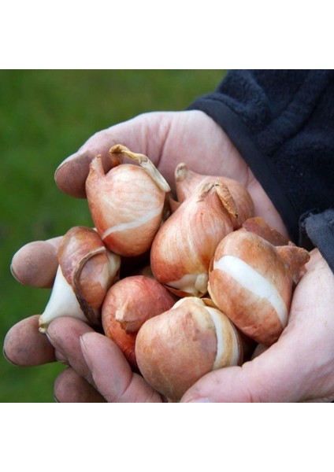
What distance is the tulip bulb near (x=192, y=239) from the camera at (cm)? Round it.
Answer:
45 cm
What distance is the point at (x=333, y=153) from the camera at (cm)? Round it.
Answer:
54 cm
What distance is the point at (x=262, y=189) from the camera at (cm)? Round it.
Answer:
55 cm
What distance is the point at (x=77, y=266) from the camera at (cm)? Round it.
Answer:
46 cm
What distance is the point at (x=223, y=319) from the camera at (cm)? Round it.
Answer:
43 cm
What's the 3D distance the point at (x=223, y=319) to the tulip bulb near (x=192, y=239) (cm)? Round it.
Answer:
4 cm
